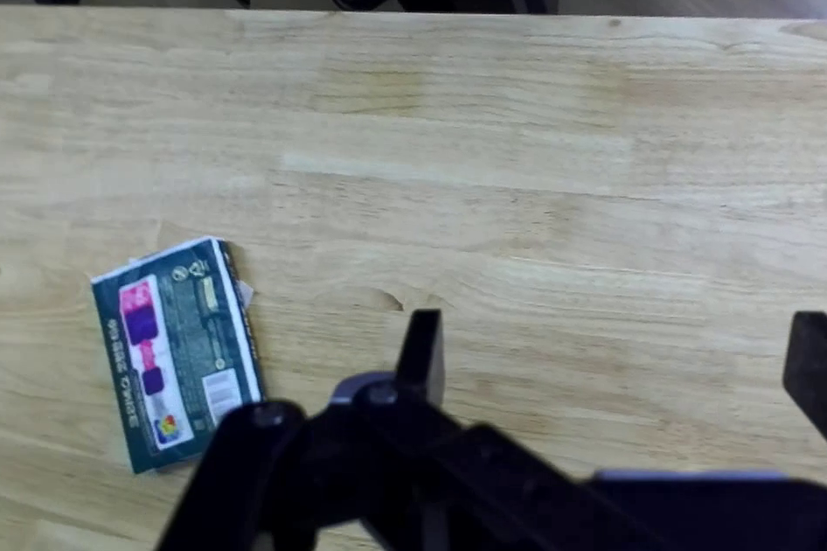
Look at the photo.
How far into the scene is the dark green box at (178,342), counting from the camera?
Approximately 48.5 centimeters

